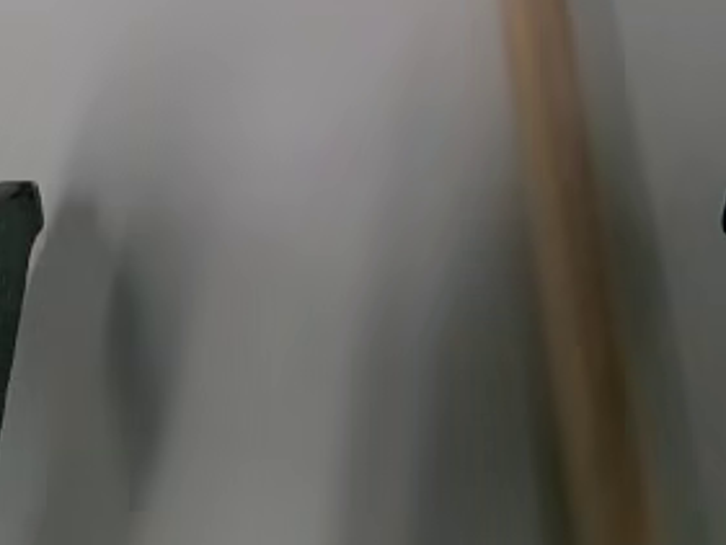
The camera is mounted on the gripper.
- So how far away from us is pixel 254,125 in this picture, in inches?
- 4.4 inches, roughly.
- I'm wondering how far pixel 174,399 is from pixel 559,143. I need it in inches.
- Straight line: 1.9 inches.
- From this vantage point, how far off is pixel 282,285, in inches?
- Depth: 4.2 inches.
